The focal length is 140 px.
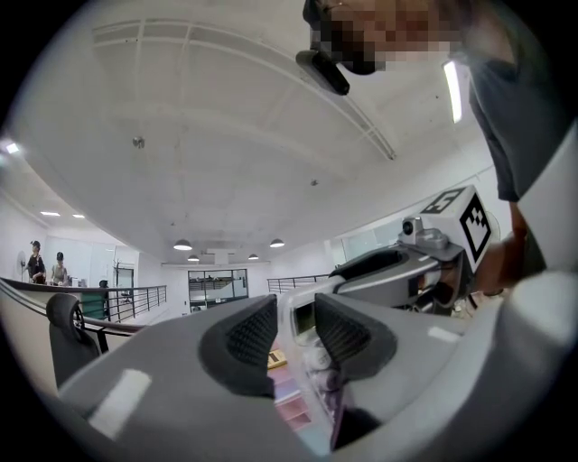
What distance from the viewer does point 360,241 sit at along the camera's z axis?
5459mm

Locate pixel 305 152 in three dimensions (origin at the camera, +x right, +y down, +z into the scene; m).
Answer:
(0.309, -1.634, 2.662)

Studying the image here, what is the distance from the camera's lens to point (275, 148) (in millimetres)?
2462

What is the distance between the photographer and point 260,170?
3.06m

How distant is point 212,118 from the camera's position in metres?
1.68

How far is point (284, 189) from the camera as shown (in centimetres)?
396.8

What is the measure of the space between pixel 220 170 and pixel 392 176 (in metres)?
4.16

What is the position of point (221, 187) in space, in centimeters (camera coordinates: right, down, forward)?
(-185.8, -111.3, 333.3)

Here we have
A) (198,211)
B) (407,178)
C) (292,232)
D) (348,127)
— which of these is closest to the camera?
(348,127)

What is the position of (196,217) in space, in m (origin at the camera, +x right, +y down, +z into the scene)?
(-3.275, -0.404, 4.150)

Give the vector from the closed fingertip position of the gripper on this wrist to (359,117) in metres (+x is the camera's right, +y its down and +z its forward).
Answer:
(1.202, -2.013, 1.738)

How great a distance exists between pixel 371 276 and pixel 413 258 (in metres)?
0.05

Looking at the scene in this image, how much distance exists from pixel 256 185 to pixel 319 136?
2.02 meters

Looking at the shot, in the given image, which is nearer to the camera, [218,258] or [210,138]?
[210,138]

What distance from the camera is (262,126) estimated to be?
204.4cm

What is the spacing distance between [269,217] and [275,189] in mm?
1665

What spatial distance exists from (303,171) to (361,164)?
160.2cm

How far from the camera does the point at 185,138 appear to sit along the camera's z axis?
1.83 metres

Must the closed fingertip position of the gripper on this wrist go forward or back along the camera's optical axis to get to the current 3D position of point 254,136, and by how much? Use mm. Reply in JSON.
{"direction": "forward", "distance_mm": 2042}

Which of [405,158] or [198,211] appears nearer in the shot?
[405,158]

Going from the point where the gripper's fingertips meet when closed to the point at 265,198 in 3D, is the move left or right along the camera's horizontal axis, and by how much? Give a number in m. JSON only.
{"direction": "left", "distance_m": 0.825}

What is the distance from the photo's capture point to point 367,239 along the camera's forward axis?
5250 millimetres

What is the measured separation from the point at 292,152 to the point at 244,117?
113.5 centimetres

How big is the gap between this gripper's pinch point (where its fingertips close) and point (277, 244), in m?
4.68

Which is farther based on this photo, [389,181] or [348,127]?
[389,181]

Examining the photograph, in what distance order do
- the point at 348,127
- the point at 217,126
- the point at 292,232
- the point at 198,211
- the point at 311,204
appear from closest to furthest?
1. the point at 217,126
2. the point at 348,127
3. the point at 198,211
4. the point at 311,204
5. the point at 292,232

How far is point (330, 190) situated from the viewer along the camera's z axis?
425.0 centimetres
